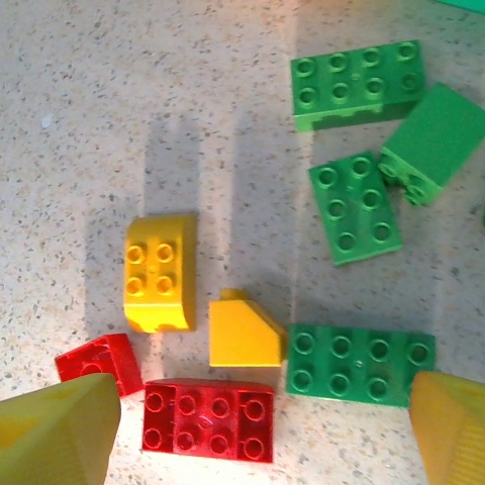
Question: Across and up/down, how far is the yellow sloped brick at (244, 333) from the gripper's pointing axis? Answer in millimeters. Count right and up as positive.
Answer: -8, -38

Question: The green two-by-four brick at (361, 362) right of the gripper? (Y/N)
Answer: Y.

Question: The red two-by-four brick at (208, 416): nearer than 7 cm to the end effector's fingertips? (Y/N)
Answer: N.

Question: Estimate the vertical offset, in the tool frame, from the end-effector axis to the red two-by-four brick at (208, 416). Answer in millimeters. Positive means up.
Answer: -79

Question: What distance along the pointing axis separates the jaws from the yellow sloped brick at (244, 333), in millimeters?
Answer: 70

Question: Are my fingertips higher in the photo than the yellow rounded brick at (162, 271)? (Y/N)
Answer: N.

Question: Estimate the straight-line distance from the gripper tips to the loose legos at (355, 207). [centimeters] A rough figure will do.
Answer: 11

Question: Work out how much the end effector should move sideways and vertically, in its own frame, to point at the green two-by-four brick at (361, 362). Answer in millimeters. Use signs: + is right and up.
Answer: 43, -49

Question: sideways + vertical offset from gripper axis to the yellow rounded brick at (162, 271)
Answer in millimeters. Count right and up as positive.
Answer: -50, -26

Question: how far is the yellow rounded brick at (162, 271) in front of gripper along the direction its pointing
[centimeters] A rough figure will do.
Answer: 10

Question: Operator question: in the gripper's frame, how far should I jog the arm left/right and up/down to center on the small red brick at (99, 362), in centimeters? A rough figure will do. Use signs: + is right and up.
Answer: -8, -7

